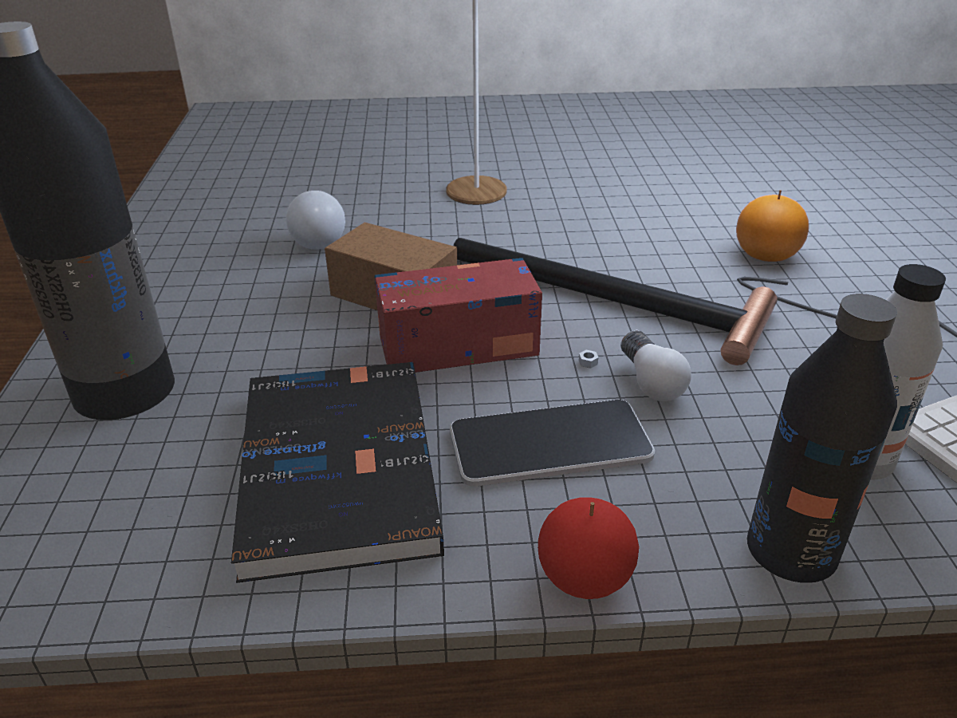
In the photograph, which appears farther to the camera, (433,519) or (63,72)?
(63,72)

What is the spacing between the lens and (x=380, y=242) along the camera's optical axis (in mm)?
847

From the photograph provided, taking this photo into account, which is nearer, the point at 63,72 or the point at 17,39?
the point at 17,39

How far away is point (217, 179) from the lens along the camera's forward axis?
44.19 inches

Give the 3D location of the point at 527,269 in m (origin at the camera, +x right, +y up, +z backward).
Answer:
(0.046, 0.084, -0.774)

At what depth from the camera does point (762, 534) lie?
563 mm

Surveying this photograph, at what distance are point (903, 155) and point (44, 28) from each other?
3518 millimetres

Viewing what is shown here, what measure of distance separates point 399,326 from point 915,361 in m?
0.406

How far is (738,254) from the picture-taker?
3.086ft

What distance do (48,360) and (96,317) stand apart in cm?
16.8

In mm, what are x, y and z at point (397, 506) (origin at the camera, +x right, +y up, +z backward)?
(-58, -106, -592)

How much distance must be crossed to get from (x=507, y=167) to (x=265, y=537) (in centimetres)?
72.6

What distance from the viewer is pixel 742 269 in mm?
913

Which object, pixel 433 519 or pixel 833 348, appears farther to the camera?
pixel 433 519

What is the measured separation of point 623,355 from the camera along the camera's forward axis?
78.0 cm

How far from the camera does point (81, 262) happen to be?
0.622 metres

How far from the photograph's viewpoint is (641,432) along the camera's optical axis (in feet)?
2.217
